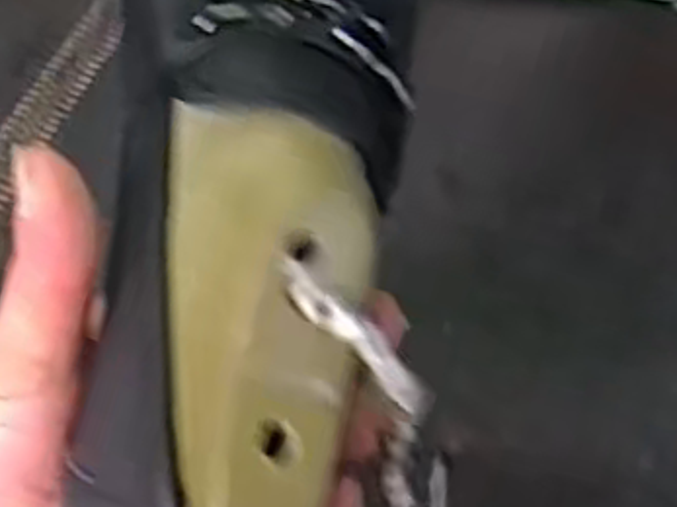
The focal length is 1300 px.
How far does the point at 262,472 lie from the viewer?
0.926 ft

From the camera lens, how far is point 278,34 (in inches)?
12.63

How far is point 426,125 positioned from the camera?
0.62 m

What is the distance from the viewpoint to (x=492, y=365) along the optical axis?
53.8 centimetres

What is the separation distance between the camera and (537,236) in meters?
0.59

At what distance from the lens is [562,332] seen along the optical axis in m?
0.56

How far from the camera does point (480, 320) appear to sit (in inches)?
21.82

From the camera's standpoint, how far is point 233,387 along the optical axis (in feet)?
0.93

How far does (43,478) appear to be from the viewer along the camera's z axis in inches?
13.05

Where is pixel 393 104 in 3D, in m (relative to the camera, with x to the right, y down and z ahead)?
(0.013, -0.039, 0.343)
